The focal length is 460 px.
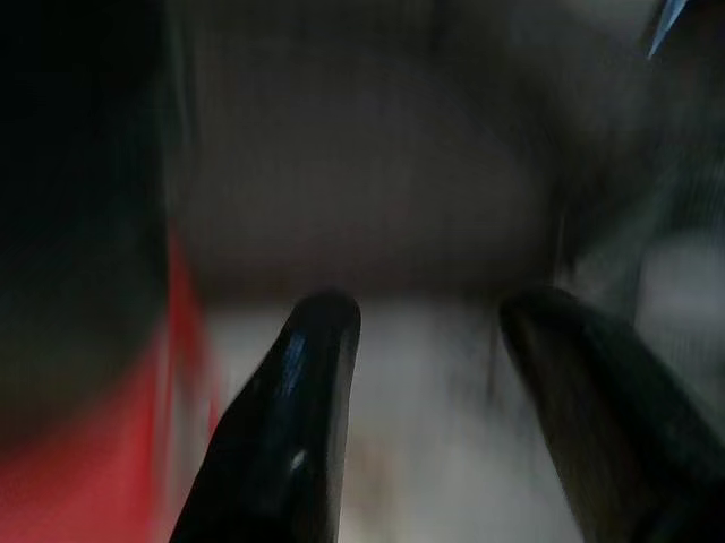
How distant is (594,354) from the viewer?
0.070 metres

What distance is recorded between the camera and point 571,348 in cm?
7.5

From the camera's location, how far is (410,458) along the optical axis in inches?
32.05

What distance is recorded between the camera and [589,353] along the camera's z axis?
71mm

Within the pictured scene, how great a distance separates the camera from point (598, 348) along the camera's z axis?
0.230ft

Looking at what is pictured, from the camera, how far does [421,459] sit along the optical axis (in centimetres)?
81.5

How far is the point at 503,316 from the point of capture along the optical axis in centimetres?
10.7

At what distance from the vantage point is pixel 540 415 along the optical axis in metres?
0.086

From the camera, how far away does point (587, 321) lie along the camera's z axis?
76 mm
